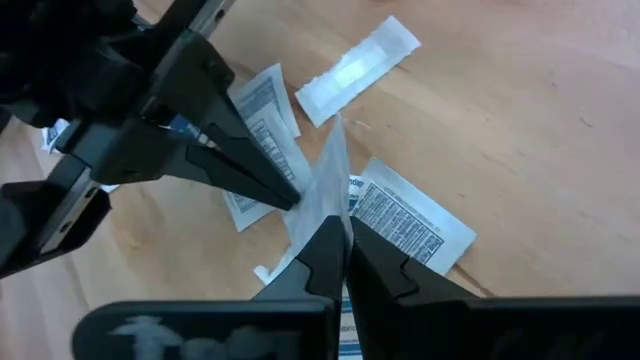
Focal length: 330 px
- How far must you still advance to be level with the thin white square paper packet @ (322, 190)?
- ~3.7 centimetres.
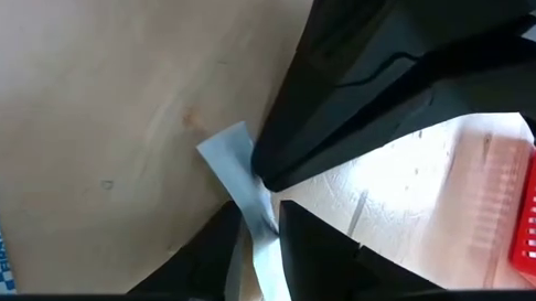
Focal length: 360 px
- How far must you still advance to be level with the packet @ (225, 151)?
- ~0.6 centimetres.
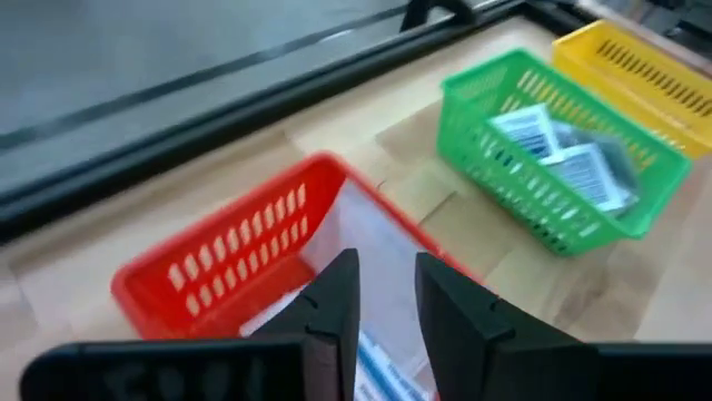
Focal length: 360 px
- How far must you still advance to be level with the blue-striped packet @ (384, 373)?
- ~3.6 centimetres.
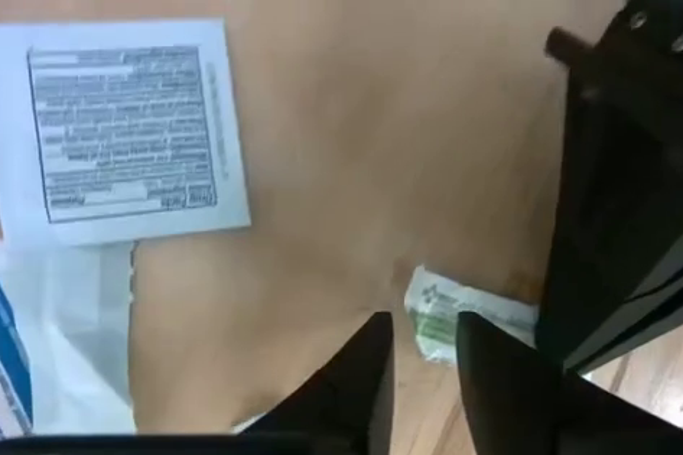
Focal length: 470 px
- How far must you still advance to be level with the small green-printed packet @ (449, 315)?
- ~1.5 centimetres.
